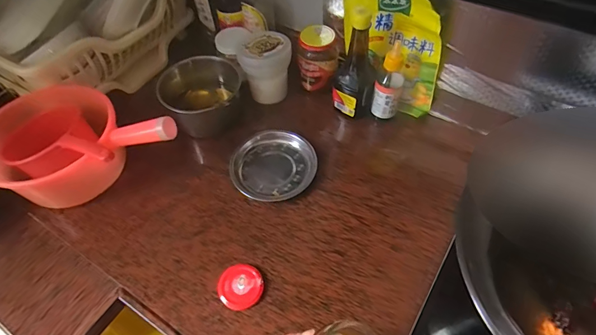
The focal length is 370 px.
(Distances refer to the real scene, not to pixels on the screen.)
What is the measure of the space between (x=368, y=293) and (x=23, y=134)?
62.9 cm

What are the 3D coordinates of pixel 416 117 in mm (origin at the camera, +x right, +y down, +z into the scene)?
(234, -98, 726)

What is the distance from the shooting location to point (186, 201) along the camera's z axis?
622 mm

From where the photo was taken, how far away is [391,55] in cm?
62.0

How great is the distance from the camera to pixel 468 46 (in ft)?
2.825

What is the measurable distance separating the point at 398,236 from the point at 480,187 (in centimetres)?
14.4

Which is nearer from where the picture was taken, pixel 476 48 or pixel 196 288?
pixel 196 288

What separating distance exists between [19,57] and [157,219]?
380 mm

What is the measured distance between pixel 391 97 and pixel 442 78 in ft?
0.321

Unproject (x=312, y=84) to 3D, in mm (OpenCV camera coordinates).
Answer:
(30, -172, 761)

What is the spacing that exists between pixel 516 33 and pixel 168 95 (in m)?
0.733

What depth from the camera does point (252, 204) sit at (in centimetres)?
62.4

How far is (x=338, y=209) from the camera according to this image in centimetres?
60.9

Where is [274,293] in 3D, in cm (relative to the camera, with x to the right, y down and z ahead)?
(-3.5, 18.4, 53.3)

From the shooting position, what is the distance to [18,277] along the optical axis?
559 millimetres

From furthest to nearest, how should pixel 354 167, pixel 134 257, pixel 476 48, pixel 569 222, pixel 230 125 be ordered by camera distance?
pixel 476 48, pixel 230 125, pixel 354 167, pixel 134 257, pixel 569 222

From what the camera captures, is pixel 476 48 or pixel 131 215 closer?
pixel 131 215

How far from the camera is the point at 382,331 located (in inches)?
19.96

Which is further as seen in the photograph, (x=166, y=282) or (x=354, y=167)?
(x=354, y=167)

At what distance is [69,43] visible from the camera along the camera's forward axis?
653 millimetres

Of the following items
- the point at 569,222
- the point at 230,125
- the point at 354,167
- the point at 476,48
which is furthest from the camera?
the point at 476,48

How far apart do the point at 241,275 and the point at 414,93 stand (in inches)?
17.96

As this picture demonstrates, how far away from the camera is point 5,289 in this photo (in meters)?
0.549
